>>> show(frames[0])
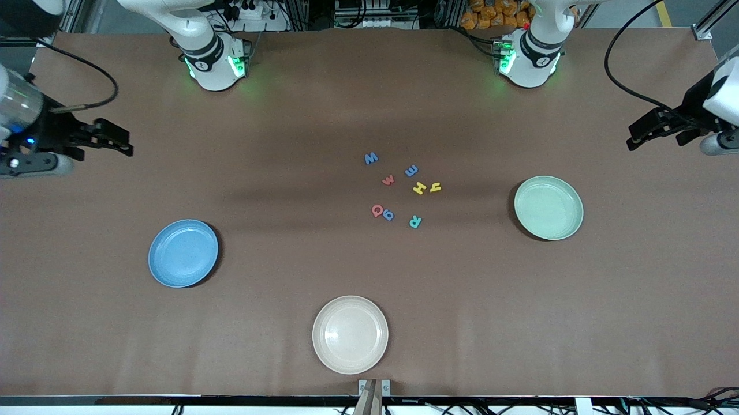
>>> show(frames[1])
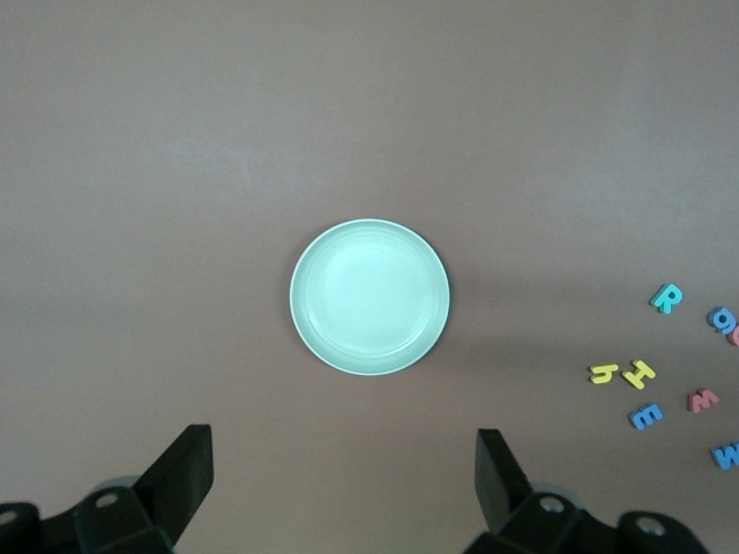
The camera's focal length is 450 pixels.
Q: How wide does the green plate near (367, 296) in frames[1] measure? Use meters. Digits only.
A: 0.201
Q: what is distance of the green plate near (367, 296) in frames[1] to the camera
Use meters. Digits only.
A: 0.582
